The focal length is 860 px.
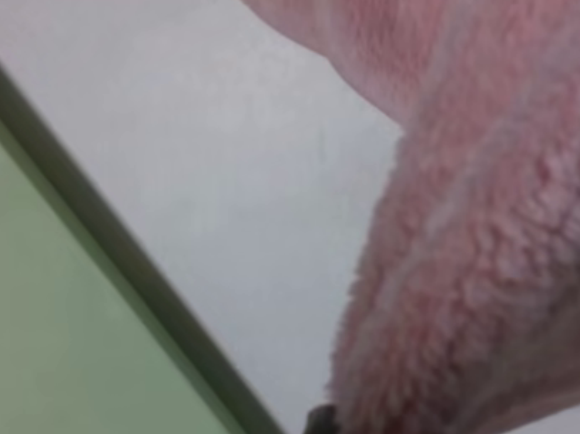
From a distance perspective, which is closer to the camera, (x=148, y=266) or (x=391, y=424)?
(x=391, y=424)

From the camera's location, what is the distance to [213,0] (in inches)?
10.39

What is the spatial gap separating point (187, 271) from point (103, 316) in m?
0.040

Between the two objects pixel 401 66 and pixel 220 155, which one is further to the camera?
pixel 220 155

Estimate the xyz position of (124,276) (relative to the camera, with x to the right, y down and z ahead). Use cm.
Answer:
(-5.8, 2.1, 30.6)

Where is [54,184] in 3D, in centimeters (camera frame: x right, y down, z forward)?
(-8.2, -1.1, 30.8)

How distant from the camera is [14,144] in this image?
1.013ft

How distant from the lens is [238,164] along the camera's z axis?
277 mm

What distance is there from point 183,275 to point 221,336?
2.5cm

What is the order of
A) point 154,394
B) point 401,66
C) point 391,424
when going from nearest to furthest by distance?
point 391,424, point 401,66, point 154,394

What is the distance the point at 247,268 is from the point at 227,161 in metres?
0.036

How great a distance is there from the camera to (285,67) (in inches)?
10.27

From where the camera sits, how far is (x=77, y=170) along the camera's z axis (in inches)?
11.90

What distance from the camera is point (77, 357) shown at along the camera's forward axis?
32.4 cm

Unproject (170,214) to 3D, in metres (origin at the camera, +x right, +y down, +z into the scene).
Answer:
(-0.040, -0.001, 0.293)

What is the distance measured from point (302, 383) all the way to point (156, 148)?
9.3cm

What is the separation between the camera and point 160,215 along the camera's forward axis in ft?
0.966

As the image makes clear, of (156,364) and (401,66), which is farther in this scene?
(156,364)

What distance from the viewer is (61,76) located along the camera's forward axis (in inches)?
11.54

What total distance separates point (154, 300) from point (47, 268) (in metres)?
0.042

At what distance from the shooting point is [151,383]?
0.314 m

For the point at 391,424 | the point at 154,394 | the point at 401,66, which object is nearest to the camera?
the point at 391,424
